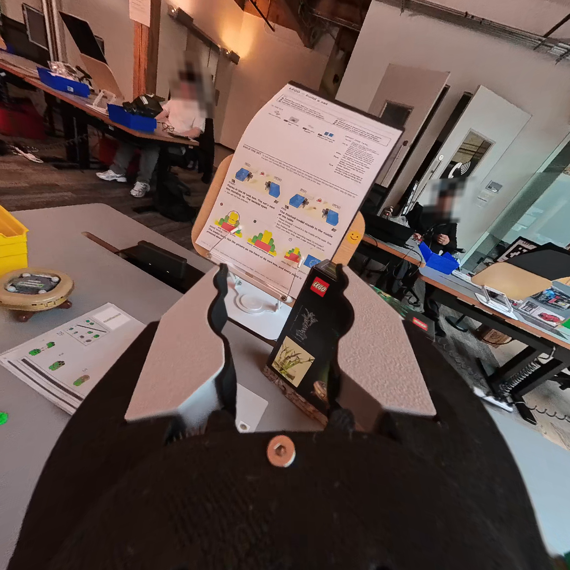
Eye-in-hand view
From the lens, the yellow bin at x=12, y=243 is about 0.436 m away.
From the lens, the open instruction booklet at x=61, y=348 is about 0.394 m away.
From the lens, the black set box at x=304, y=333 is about 0.408 m away.
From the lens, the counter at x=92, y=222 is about 0.709 m away.
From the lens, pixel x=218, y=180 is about 0.520 m away.
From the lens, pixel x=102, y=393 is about 0.066 m away.
